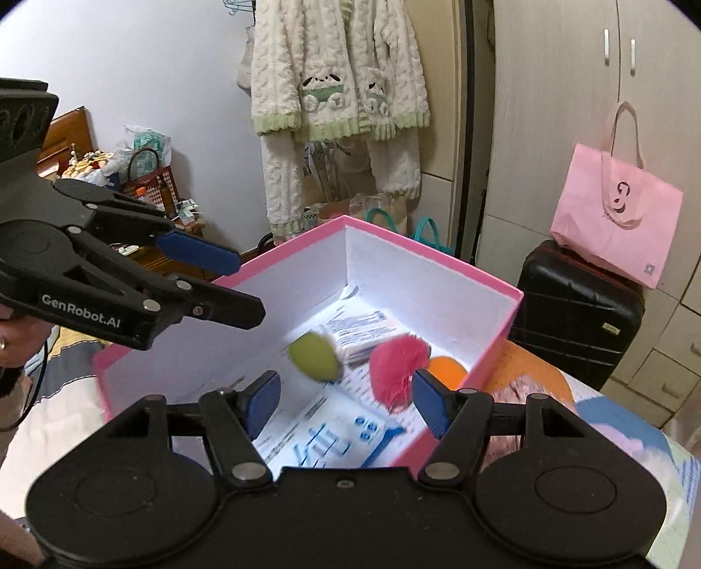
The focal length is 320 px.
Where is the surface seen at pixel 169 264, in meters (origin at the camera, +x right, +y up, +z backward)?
(-0.602, 0.137, -1.009)

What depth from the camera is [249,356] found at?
0.33 metres

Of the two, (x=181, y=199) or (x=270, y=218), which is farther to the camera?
(x=181, y=199)

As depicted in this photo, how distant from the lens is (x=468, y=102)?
1.908ft

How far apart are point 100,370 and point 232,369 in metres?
0.14

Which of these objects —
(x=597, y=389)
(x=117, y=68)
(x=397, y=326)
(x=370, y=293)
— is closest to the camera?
(x=397, y=326)

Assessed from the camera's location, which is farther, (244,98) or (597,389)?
(244,98)

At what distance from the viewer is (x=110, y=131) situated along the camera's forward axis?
88.5cm

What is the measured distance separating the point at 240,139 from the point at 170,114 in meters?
0.35

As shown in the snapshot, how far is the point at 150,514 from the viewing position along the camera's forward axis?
0.125 ft

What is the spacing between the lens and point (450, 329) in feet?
1.01

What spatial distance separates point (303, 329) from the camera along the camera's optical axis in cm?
36.2

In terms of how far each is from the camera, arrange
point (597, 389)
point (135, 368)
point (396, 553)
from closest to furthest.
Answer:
point (396, 553) → point (135, 368) → point (597, 389)

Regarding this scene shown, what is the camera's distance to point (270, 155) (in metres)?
0.85

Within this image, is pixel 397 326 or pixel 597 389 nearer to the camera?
pixel 397 326

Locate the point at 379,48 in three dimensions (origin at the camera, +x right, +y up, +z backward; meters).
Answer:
(0.107, 0.770, -0.756)

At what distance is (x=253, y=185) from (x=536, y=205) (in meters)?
1.19

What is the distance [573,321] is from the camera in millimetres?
646

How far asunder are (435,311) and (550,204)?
0.71 metres

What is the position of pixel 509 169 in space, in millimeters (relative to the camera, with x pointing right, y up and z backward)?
(471, 384, -789)

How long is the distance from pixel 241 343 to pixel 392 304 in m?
0.17

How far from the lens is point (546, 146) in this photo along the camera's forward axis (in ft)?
2.20

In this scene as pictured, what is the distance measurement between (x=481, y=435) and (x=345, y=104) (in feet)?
3.00
